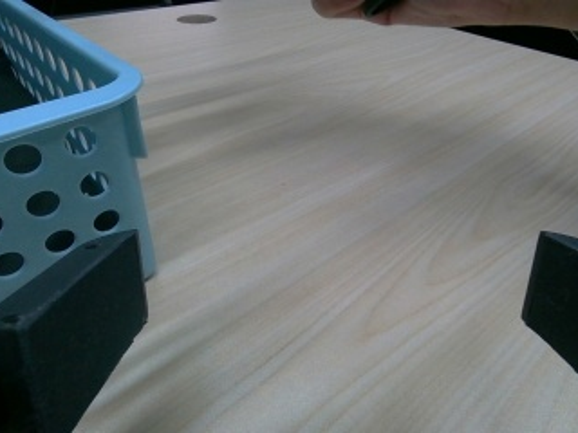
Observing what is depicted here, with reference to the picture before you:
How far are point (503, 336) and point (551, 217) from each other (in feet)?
0.303

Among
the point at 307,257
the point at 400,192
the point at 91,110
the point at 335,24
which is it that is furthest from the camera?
the point at 335,24

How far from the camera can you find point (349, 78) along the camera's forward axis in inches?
13.87

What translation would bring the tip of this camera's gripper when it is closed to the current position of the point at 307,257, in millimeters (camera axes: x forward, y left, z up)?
(64, 5, -12)

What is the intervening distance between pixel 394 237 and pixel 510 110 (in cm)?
19.7

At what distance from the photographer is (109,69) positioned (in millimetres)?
122

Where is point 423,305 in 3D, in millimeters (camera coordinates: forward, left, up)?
(155, -54, -36)

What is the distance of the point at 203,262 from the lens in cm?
17.2

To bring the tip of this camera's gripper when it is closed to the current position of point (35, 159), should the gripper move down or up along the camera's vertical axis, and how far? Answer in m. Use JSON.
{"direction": "up", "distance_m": 0.022}

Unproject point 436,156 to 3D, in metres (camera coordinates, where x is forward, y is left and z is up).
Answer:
(0.248, -0.094, 0.039)

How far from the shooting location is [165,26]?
18.99 inches

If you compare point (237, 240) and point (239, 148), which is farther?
point (239, 148)

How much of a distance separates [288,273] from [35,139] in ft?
0.336

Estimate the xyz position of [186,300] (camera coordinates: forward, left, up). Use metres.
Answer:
(0.156, 0.040, -0.033)

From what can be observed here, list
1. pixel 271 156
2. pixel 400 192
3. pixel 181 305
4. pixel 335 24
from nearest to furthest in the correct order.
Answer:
pixel 181 305
pixel 400 192
pixel 271 156
pixel 335 24

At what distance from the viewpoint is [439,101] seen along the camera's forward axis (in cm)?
31.5

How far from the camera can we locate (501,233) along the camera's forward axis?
19.0 centimetres

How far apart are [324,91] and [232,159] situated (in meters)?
0.131

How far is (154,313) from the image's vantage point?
151mm

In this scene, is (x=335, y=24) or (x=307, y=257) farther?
(x=335, y=24)

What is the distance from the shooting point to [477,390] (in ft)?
0.420

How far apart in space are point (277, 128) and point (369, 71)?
0.152 metres

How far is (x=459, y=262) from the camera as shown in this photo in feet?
0.570

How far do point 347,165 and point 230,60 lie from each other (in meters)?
0.215

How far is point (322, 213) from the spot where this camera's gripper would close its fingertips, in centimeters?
8.8

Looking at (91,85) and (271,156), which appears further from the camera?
(271,156)

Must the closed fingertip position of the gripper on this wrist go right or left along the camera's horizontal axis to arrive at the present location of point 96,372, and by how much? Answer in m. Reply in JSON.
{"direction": "left", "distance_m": 0.049}
